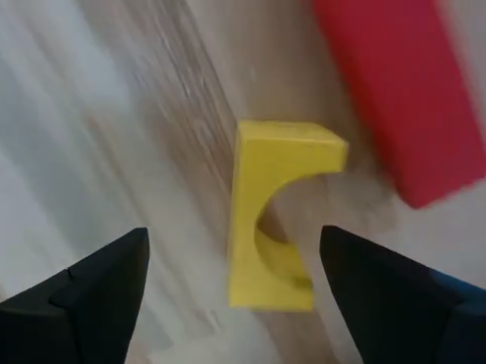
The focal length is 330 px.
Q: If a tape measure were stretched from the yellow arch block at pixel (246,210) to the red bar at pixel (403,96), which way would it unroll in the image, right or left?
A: right
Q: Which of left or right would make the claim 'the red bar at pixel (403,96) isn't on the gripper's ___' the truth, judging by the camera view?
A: left
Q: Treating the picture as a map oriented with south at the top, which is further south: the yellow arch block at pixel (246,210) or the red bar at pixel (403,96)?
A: the red bar
